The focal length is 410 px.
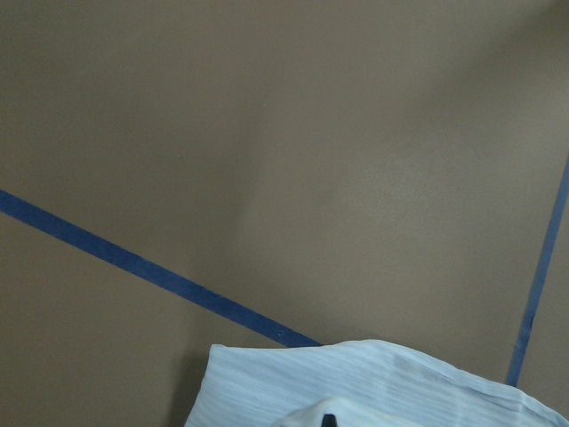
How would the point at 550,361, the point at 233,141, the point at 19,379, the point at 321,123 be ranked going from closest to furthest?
the point at 19,379
the point at 233,141
the point at 321,123
the point at 550,361

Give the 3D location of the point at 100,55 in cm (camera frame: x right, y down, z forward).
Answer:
(-10.1, -8.8, 22.6)

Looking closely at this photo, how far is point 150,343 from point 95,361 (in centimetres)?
2.6

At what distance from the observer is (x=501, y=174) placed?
0.309 metres

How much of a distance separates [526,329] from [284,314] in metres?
0.183

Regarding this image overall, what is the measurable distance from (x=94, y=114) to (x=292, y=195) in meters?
0.119

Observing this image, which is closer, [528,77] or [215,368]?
[215,368]

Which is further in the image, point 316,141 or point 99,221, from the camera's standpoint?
point 316,141

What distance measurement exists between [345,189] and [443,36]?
149mm

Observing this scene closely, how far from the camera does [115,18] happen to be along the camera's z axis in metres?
0.232

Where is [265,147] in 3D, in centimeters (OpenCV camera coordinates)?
(-1.2, -4.3, 25.7)

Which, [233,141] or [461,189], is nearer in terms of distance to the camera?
[233,141]

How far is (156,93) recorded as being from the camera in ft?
0.761

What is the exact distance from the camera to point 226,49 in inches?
9.97

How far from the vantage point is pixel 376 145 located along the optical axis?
28.2 centimetres

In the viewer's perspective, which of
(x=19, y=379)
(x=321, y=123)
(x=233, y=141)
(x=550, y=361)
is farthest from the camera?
(x=550, y=361)

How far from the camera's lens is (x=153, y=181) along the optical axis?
22.4 cm

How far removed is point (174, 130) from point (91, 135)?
0.142 ft

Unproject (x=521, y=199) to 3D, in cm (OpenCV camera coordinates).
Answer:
(17.8, -1.2, 31.2)

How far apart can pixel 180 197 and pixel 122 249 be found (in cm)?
4.2

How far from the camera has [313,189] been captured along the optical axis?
0.263 m

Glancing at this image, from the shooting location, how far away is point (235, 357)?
0.203 m

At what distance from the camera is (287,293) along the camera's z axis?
0.244 meters
